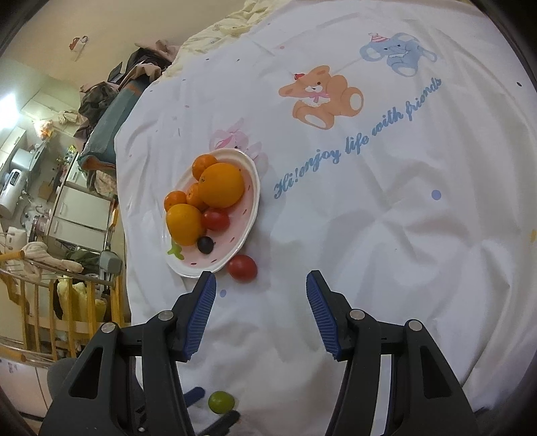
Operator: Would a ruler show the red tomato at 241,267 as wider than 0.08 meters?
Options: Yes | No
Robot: No
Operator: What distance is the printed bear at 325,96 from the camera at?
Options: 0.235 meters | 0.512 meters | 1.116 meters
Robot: 0.235 meters
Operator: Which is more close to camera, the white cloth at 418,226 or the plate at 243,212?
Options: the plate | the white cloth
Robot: the white cloth
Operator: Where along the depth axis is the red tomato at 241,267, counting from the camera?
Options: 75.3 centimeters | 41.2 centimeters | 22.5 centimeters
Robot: 22.5 centimeters
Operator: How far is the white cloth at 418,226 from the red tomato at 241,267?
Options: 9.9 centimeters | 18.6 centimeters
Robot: 18.6 centimeters
